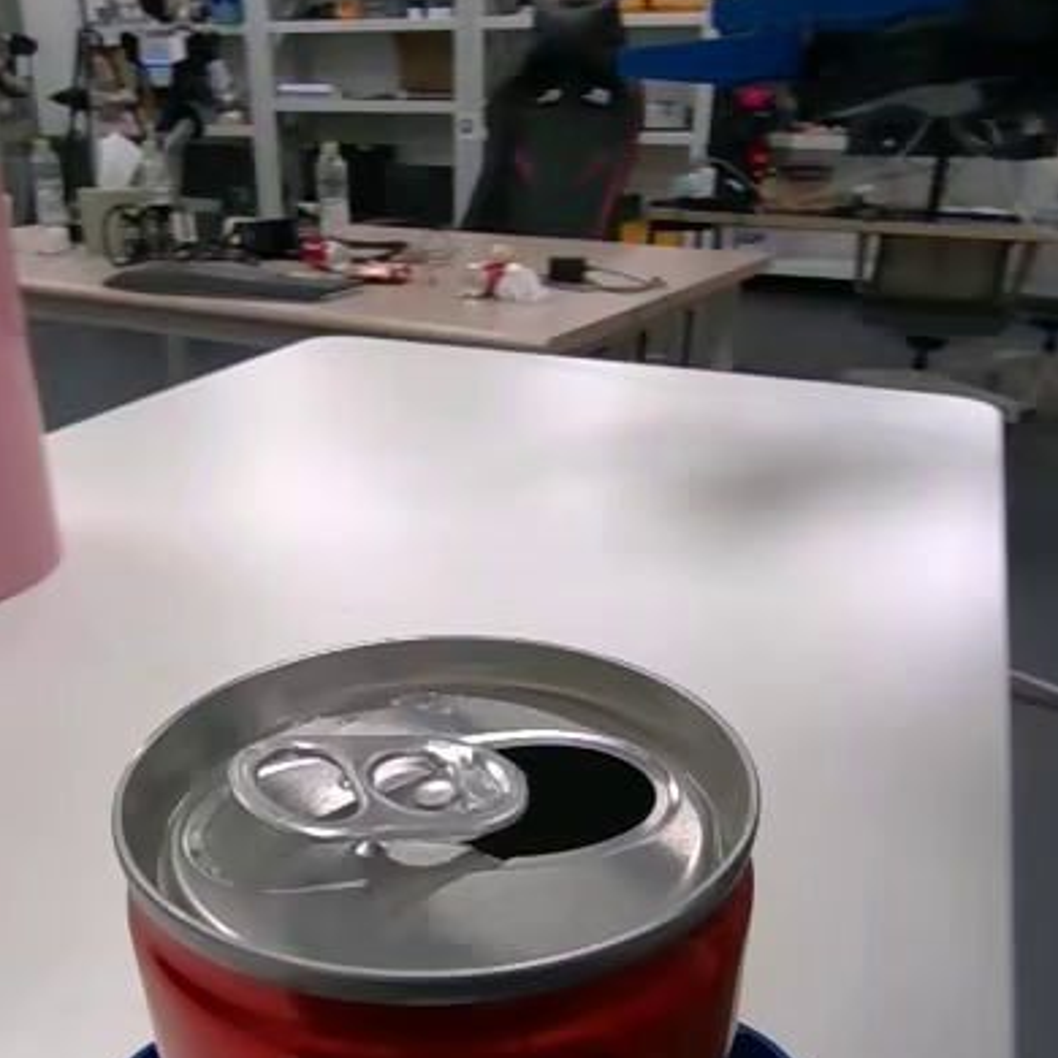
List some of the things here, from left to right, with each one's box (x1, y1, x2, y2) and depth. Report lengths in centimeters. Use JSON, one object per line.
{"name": "wooden desk", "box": [14, 231, 768, 369], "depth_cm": 190.3}
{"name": "clear plastic bottle", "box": [30, 138, 68, 231], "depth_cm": 258.6}
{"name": "black keyboard", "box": [106, 260, 353, 304], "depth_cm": 181.7}
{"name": "metal shelf", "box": [269, 16, 456, 35], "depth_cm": 615.6}
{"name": "metal shelf", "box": [274, 95, 456, 117], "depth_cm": 661.3}
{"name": "clear plastic bottle", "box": [315, 141, 350, 239], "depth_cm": 235.5}
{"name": "metal shelf", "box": [483, 8, 708, 33], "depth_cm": 569.6}

